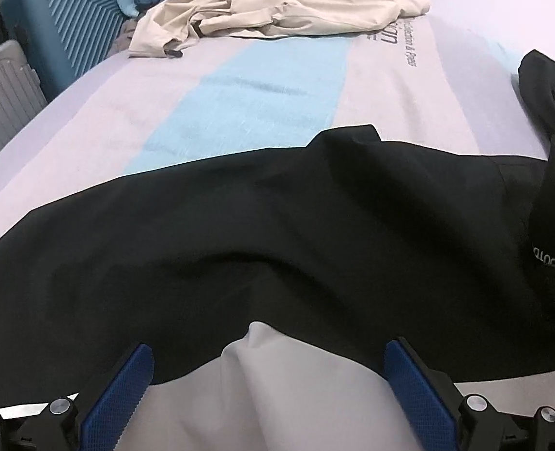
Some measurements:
distance from camera to the pale bedsheet @ (270, 87) (m) ... 0.279
the surface at (494, 130) camera distance (m) ... 0.267
farther object (the surface at (209, 185) | the surface at (451, 299)) ... surface at (209, 185)
the pale bedsheet @ (270, 87) distance from the surface at (450, 52) (m) ... 0.361
the surface at (442, 108) or the surface at (182, 288) farther away ... surface at (442, 108)
the surface at (230, 179) camera distance (m) ... 0.170
distance from camera to the surface at (450, 52) (m) ... 0.388
